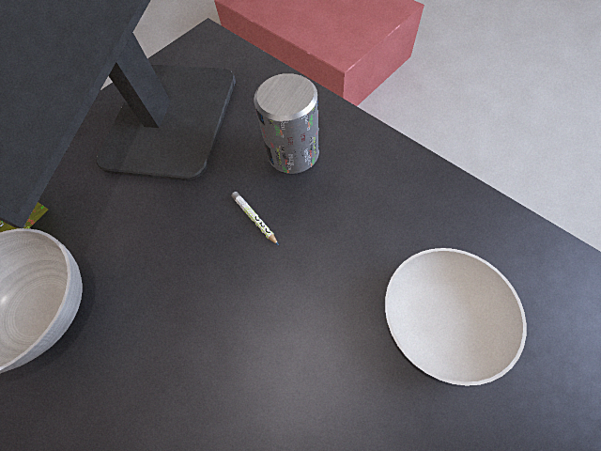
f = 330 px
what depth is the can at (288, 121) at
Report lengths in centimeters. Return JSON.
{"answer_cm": 36.9}
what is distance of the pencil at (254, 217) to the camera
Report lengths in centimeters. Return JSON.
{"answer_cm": 42.8}
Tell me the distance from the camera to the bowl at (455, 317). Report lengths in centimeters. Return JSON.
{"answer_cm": 36.3}
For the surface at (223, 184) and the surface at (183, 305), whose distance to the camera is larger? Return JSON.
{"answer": "surface at (223, 184)"}
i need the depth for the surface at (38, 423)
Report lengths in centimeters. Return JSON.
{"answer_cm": 34.9}
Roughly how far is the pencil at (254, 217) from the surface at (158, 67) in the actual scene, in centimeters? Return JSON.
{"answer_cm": 34.6}
